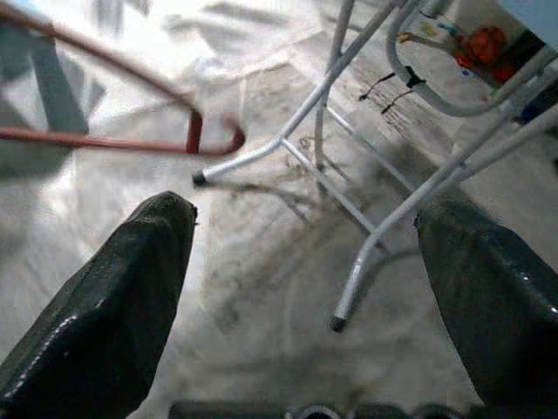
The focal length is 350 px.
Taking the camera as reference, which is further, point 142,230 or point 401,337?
point 401,337

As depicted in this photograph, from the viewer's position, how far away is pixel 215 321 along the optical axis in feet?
2.490

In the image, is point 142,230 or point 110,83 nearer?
point 142,230

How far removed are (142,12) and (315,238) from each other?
37.16 inches

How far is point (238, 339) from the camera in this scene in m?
0.759

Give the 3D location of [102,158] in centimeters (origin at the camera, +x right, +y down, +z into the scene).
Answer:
(-43.0, -11.5, 85.3)

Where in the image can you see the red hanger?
(114, 144)

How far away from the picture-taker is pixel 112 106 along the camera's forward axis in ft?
3.066

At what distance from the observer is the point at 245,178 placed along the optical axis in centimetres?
96.4

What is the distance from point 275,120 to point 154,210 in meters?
1.058

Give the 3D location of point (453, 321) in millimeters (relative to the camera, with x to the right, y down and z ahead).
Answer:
(42, 28, 84)

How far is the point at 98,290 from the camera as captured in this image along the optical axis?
58 mm

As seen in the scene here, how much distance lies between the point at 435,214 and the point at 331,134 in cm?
110.3

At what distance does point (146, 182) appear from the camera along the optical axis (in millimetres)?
858

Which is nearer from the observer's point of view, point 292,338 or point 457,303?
point 457,303

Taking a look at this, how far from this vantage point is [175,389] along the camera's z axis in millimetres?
675

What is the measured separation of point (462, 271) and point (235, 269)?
30.56 inches

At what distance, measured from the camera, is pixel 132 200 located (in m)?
0.825
